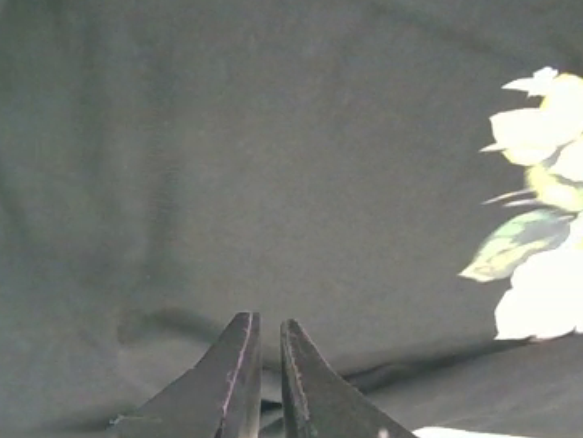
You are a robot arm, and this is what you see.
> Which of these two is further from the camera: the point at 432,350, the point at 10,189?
the point at 432,350
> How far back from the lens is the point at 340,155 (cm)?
22.2cm
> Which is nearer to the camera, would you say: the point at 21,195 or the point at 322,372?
the point at 322,372
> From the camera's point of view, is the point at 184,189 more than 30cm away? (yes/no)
no
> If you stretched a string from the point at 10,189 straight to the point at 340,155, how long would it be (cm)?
11.0cm
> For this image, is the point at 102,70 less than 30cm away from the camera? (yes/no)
yes
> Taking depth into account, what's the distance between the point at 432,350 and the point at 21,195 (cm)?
18.0cm
